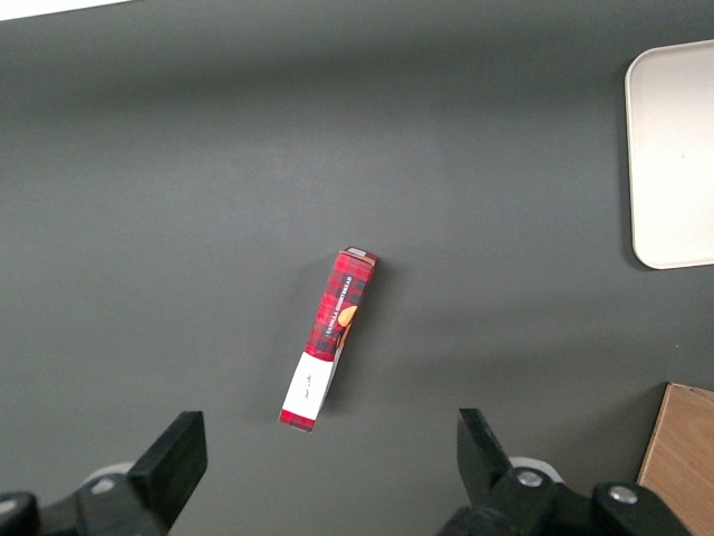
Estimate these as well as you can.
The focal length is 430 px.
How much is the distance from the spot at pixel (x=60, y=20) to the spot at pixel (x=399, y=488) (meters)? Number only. 0.759
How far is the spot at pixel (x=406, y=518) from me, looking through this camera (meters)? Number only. 0.608
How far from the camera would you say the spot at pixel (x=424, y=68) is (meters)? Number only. 0.537
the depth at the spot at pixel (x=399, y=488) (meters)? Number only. 0.602
